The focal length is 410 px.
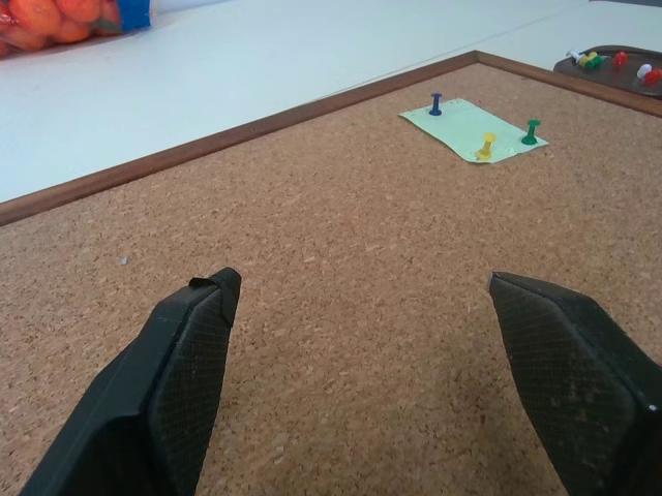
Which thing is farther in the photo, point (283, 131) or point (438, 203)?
point (283, 131)

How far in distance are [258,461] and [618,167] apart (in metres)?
0.21

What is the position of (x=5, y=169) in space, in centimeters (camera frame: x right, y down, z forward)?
(-20.4, -5.2, 25.3)

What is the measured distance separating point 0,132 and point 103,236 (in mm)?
197

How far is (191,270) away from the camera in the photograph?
0.16m

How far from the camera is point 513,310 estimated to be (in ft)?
0.32

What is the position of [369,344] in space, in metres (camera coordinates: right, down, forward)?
(0.013, 0.030, 0.129)

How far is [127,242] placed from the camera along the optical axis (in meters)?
0.17

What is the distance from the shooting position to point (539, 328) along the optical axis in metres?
0.08

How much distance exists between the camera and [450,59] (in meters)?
0.32

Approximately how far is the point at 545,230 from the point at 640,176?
2.80 inches

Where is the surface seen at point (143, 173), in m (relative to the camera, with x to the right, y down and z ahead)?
(-0.100, -0.042, 0.217)

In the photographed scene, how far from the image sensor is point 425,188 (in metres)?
0.19

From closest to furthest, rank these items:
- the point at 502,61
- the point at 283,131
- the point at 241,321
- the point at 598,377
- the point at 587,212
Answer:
the point at 598,377, the point at 241,321, the point at 587,212, the point at 283,131, the point at 502,61

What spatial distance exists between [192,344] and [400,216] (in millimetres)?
121

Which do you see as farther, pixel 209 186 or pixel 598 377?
pixel 209 186

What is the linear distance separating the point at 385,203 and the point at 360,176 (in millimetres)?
26

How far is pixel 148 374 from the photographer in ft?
0.21

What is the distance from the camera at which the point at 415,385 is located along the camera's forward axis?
0.386 feet

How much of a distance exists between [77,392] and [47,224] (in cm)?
10.3

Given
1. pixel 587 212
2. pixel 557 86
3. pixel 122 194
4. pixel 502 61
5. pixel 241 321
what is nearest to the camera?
pixel 241 321

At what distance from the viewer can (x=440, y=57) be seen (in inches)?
14.49

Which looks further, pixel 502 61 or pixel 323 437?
pixel 502 61
